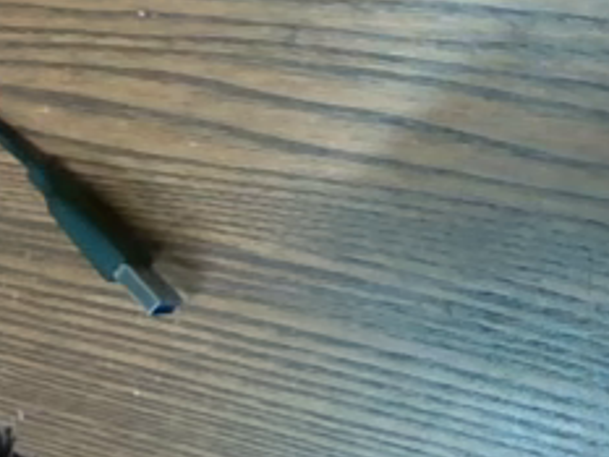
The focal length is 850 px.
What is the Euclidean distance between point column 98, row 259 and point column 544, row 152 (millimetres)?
103 millimeters.
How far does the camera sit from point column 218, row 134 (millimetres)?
193 millimeters.
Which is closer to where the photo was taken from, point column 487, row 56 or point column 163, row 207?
Point column 487, row 56.
